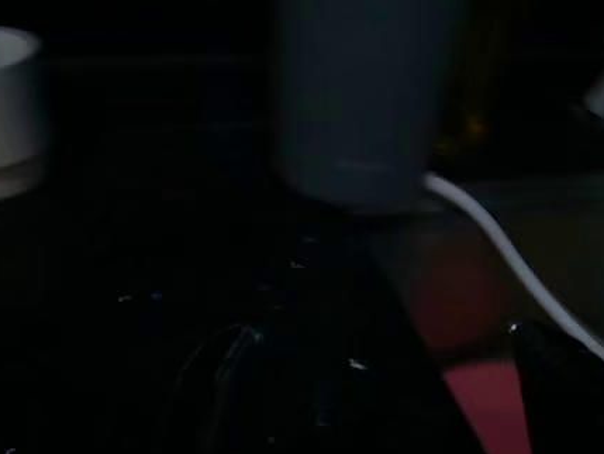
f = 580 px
Question: What's the depth of the point at (x=407, y=4) in this frame? Reply in plain English.
Answer: 11.9 inches, roughly.

Question: i need the depth for the point at (x=6, y=137)
Reply in plain English.
Answer: Approximately 13.8 inches.

Question: The point at (x=600, y=119) or the point at (x=325, y=193), farther from camera? Reply in plain English.
Answer: It's the point at (x=600, y=119).

Question: Give me the depth of the point at (x=424, y=198). Reply in plain English.
Answer: About 16.5 inches.

Question: What's the distance between the point at (x=392, y=229) and the point at (x=325, y=193)? Reply in plain English.
Answer: I'd say 2.2 inches.

Question: what depth is the point at (x=392, y=229) at
Reply in plain English.
Answer: Estimated at 15.9 inches.

